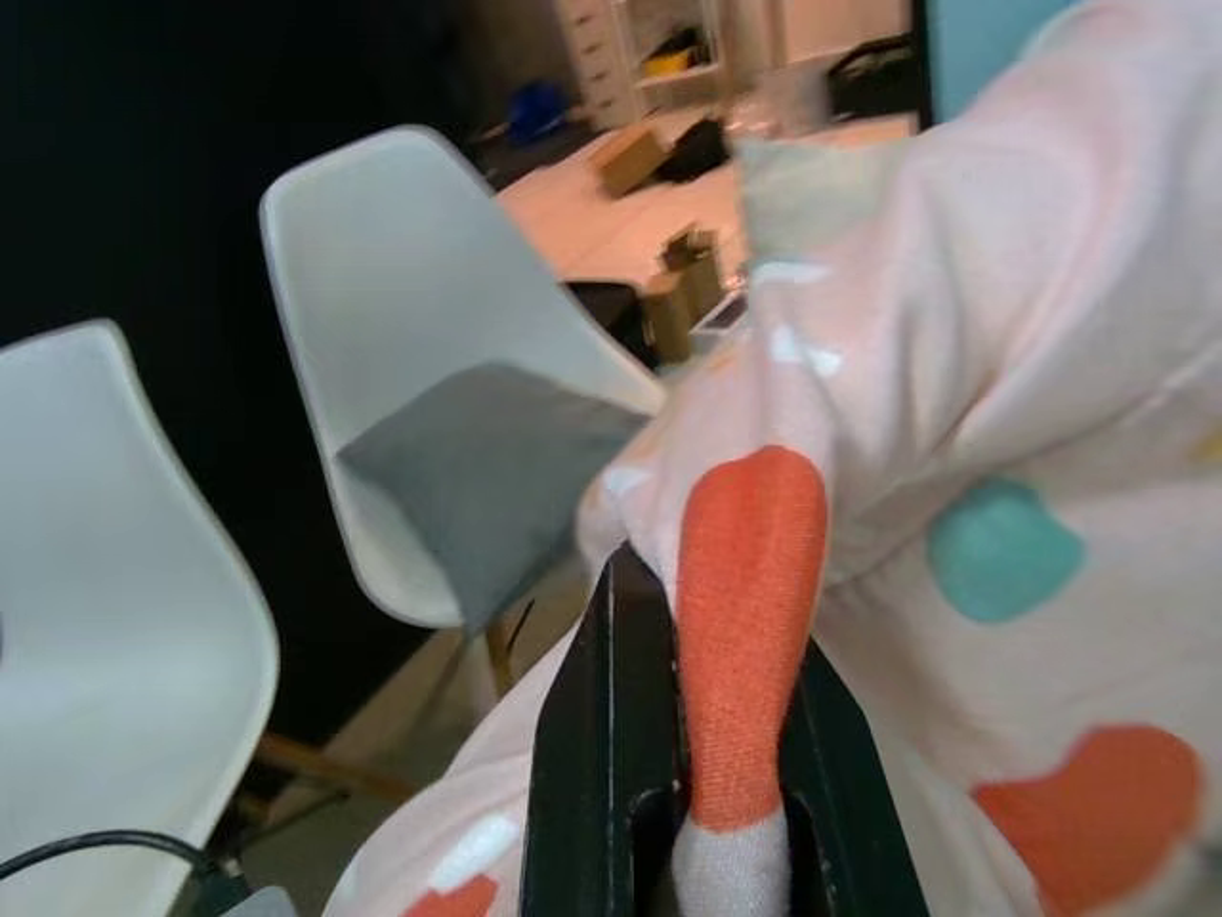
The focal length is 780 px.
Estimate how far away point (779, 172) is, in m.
0.721
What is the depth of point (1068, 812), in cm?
12.3
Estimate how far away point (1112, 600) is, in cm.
12.3
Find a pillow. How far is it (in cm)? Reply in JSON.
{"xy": [485, 459], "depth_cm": 89.1}
